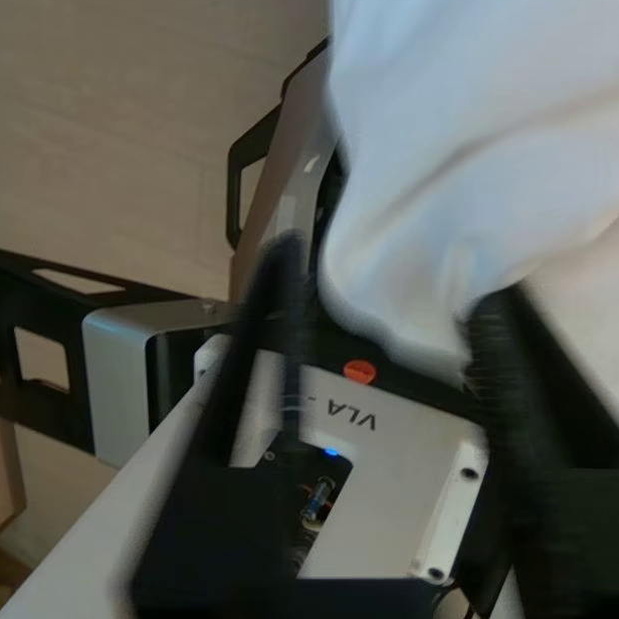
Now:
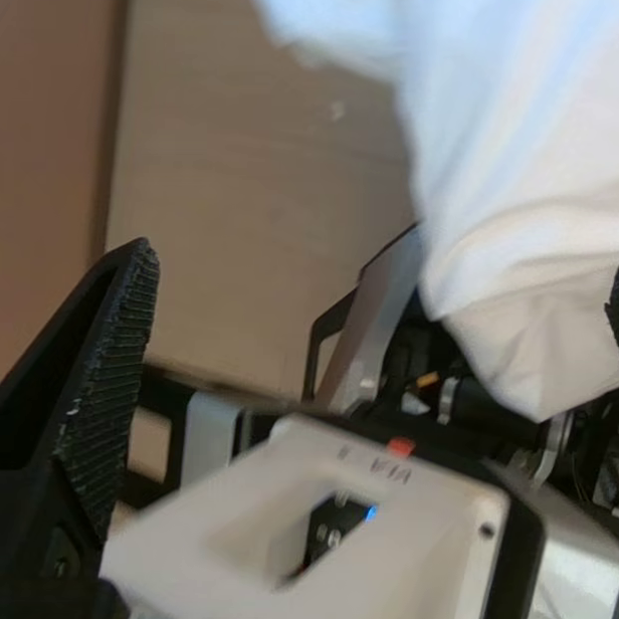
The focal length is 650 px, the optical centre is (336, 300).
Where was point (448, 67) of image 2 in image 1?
out of view
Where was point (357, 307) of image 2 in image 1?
[282, 132]
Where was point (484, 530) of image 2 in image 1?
[467, 472]
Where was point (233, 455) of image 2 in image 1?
[150, 383]
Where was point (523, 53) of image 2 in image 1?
out of view
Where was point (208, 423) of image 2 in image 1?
[111, 348]
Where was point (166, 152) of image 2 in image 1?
out of view
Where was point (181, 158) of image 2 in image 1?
out of view
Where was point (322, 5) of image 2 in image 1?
out of view
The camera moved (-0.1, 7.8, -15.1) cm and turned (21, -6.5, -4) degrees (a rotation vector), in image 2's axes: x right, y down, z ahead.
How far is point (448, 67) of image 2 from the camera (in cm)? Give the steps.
Same point in image 1: out of view, so can't triangulate
Depth by eye ≈ 38.4 cm
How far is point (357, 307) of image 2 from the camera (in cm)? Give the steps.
Same point in image 1: (282, 132)
Lens distortion: small
With the camera's turn undone = (282, 132) rotated by (-21, 6.5, 4) degrees = (360, 374)
Disparity in y = 374 - 307 = 67 px
Pixels from centre = 374 - 300 = 74 px
Depth = (focal length * move down - pixels from centre * move ahead) / disparity = (650 * 7.8 - 74 * (-15.1)) / 67 = (5070 - (-1117.4)) / 67 = 6187.4 / 67 = 92.3 cm
